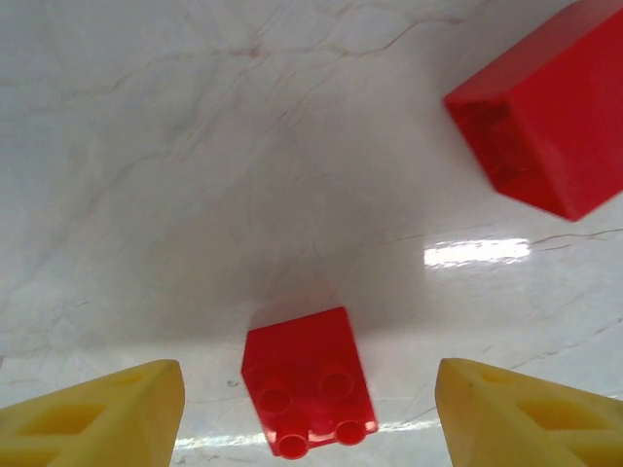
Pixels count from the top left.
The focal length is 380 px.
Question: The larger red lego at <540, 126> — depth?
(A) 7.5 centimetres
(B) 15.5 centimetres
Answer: (A)

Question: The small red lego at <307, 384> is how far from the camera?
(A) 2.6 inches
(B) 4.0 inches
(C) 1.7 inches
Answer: (B)

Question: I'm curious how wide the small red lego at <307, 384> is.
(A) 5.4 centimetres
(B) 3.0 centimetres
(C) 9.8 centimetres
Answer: (B)

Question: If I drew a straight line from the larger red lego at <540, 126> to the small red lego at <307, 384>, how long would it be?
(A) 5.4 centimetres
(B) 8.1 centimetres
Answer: (B)

